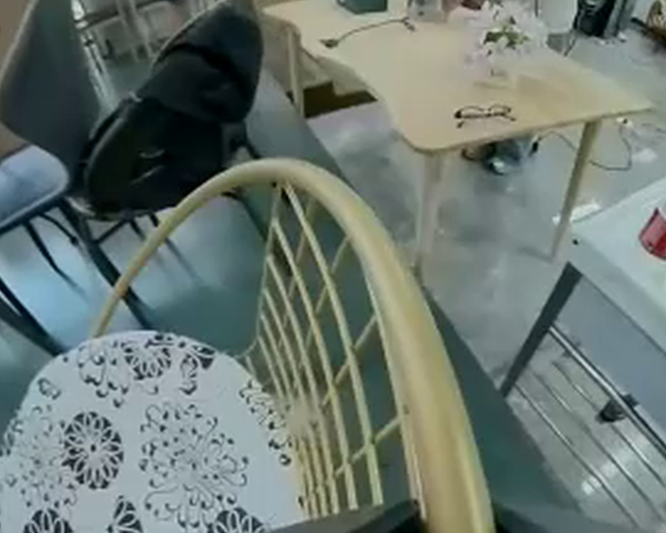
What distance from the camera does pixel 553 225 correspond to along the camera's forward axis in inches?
60.37

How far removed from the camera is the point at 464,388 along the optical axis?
2.685 feet

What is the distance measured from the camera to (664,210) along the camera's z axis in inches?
13.30

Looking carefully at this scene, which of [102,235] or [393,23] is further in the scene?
[393,23]

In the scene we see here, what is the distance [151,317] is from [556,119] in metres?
1.198

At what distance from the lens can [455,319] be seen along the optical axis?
1298 millimetres

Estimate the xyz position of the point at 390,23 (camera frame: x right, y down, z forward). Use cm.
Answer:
(16.4, -87.5, 124.2)

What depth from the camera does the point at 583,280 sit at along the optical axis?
456 mm

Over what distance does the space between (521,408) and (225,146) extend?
39.93 inches

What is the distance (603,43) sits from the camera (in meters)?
3.251

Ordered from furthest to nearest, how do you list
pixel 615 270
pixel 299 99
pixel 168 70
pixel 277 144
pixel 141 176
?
pixel 299 99, pixel 277 144, pixel 141 176, pixel 168 70, pixel 615 270

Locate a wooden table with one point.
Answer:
(457, 90)

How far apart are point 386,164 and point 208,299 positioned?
1234mm

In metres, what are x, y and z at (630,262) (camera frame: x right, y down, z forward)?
(0.370, -0.016, 0.376)

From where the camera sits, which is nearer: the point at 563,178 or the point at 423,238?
the point at 423,238

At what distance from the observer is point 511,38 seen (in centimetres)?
71.9

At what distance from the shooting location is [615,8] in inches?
118.62

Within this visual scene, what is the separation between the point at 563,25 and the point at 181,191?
1493 millimetres
